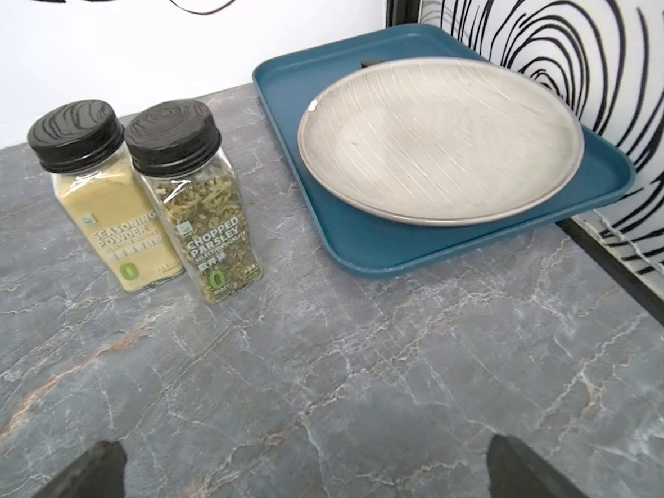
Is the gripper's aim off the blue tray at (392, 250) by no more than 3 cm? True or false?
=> false
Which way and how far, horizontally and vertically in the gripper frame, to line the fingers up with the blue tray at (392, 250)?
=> 5.2 cm right, then 2.5 cm down
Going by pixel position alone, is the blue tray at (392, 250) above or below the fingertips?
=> above
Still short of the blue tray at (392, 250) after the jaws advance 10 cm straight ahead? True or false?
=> true
